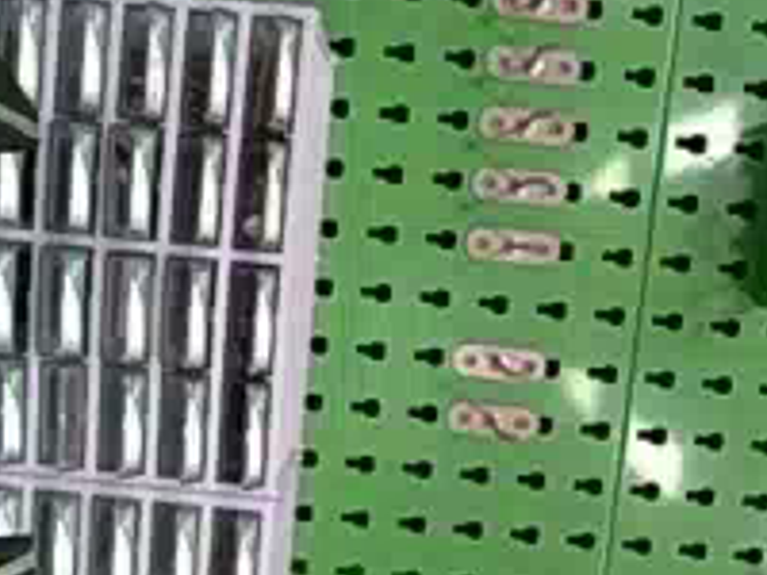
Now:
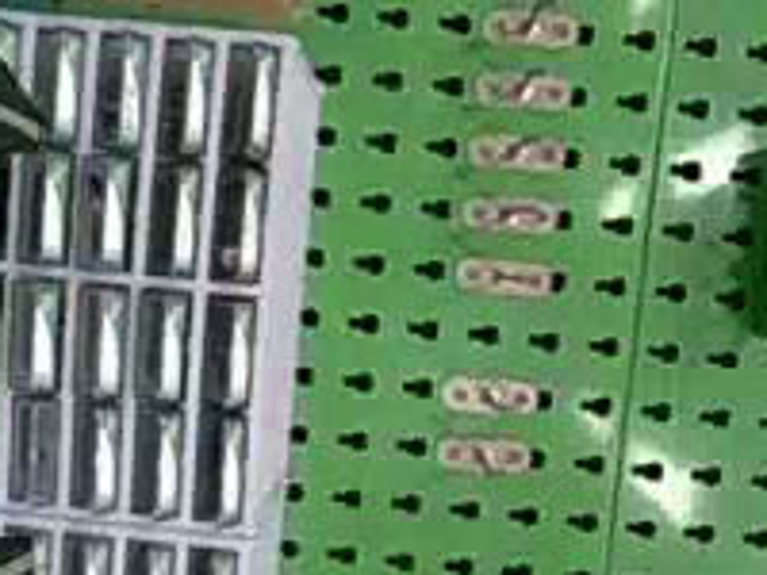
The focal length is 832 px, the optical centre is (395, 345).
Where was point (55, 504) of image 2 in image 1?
[83, 467]
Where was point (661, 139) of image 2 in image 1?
[668, 113]
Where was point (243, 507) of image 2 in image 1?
[266, 470]
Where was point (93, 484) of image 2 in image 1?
[120, 448]
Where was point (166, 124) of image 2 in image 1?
[190, 94]
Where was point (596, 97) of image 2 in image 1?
[604, 71]
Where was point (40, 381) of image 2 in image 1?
[68, 347]
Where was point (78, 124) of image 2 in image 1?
[103, 95]
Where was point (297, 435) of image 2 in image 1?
[311, 402]
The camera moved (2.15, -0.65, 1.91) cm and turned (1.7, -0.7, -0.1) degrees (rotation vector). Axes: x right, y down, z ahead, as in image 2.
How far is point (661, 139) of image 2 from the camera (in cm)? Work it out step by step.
Match in image 1: (668, 113)
Lens distortion: small
Without the rotation = (668, 113) rotated by (-1.7, 0.7, 0.1) degrees = (678, 139)
Parallax in x = 678 - 661 = 17 px
Pixels from centre = 678 - 395 = 283 px
Depth = (focal length * move right - pixels from centre * move ahead) / parallax = (832 * 2.15 - 283 * 1.91) / 17 = (1788.8 - 540.53) / 17 = 1248.27 / 17 = 73.4 cm
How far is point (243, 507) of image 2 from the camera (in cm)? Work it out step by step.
Match in image 1: (266, 470)
Lens distortion: small
Without the rotation = (266, 470) rotated by (-1.7, 0.7, 0.1) degrees = (276, 495)
Parallax in x = 276 - 243 = 33 px
Pixels from centre = 276 - 395 = -119 px
Depth = (focal length * move right - pixels from centre * move ahead) / parallax = (832 * 2.15 - (-119) * 1.91) / 33 = (1788.8 - (-227.29)) / 33 = 2016.09 / 33 = 61.1 cm
